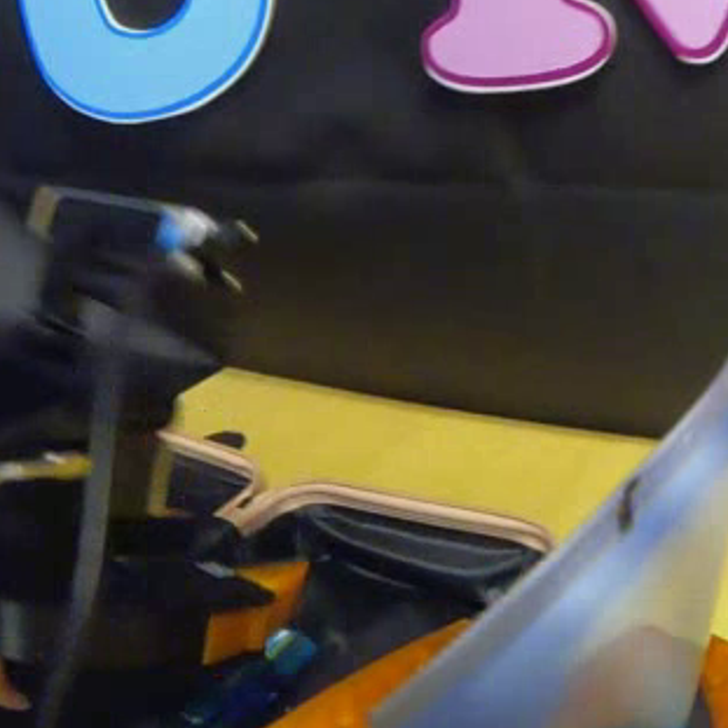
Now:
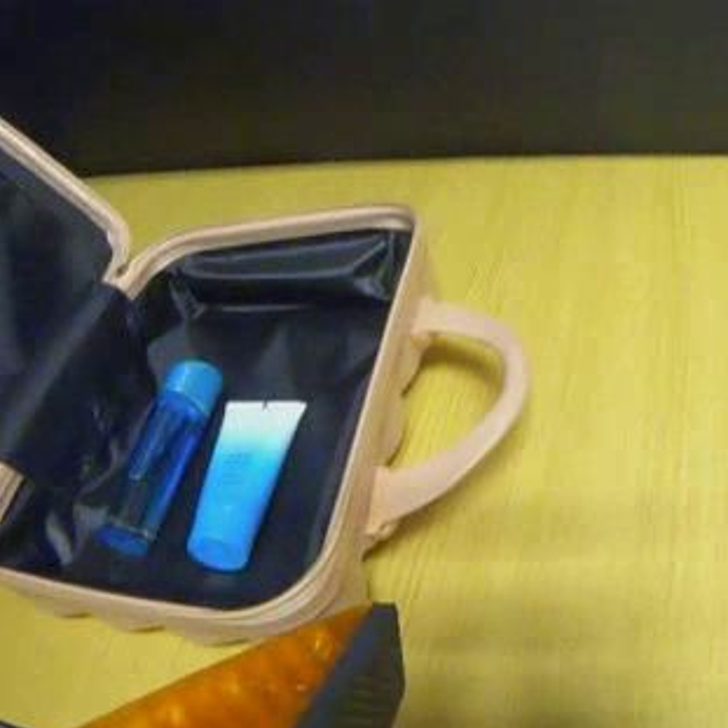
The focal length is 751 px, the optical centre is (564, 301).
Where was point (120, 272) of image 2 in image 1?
[242, 506]
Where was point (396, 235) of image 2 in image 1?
[531, 552]
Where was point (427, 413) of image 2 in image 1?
out of view
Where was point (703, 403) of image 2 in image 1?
out of view
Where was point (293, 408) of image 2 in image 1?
hidden
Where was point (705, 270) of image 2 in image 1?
out of view
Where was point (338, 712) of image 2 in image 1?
on the gripper
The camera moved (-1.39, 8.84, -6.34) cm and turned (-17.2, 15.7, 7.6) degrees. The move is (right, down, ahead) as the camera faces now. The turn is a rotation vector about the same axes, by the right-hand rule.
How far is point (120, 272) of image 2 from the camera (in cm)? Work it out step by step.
In image 1: (242, 506)
Lens distortion: too large to triangulate
Depth by eye: about 45.0 cm
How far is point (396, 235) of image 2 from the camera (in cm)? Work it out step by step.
In image 1: (531, 552)
Lens distortion: too large to triangulate
Depth by eye: about 45.7 cm
